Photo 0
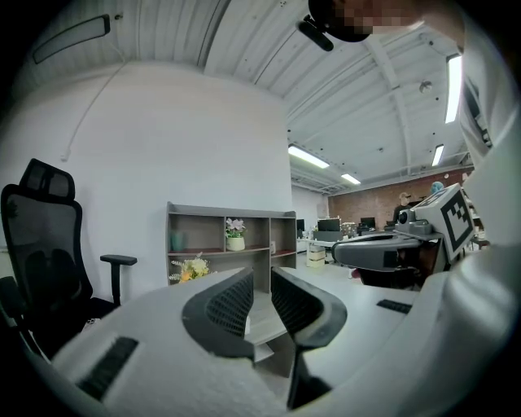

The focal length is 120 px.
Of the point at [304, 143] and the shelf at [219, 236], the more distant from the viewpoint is the point at [304, 143].
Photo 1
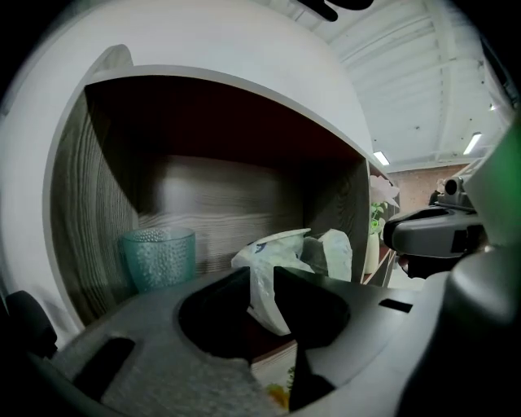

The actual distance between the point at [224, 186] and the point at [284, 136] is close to 0.1 m.
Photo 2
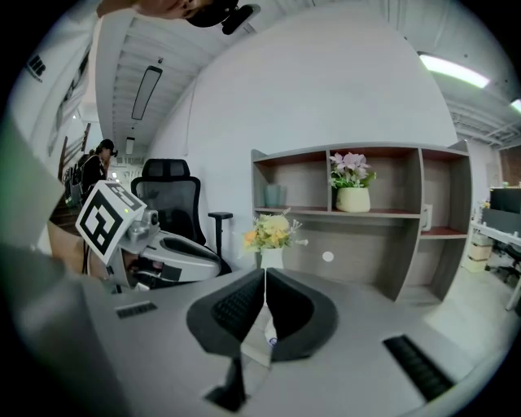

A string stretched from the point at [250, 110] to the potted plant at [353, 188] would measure 0.7 m.
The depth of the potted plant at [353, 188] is 0.3 m.
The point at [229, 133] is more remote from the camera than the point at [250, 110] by 0.1 m.
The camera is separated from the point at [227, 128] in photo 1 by 0.1 m.
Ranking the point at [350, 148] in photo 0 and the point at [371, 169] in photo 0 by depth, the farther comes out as the point at [371, 169] in photo 0.
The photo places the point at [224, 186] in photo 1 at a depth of 0.2 m.
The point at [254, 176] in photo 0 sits 1.0 m from the camera.
